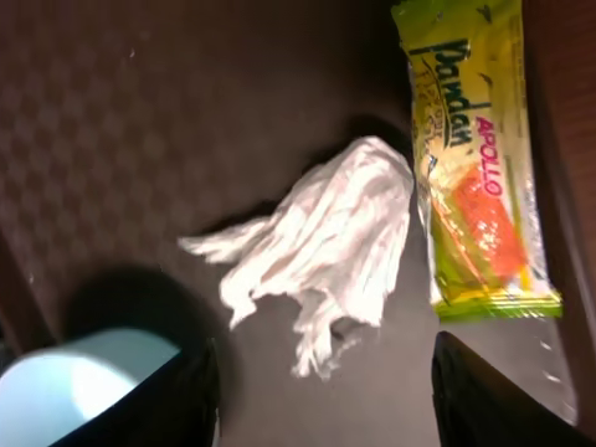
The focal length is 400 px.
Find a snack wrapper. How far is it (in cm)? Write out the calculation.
Position in the image: (461, 35)
Edge pixels: (415, 166), (529, 151)
Span in pixels = √((529 - 415)² + (166 - 151)²) = 115 px
Actual span ≈ 4.2 cm
Distance = focal length · actual span / span in pixels = 400 · 4.2 / 115 = 14.6 cm
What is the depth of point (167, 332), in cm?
22.7
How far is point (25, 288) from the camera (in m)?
0.24
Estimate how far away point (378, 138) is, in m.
0.17
